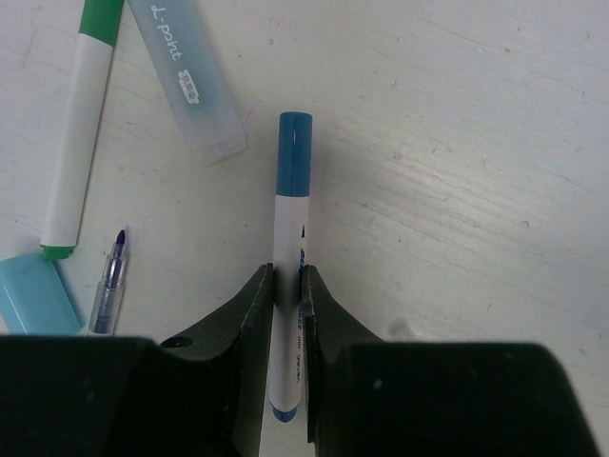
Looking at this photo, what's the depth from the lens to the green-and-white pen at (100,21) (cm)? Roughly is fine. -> Approx. 14 cm
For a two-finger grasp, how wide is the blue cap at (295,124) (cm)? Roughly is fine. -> Approx. 1 cm
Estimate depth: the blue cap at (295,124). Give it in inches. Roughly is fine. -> Approx. 5 in
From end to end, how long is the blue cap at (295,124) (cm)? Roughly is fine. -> Approx. 3 cm
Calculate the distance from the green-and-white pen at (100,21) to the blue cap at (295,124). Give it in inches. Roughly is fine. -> Approx. 4 in
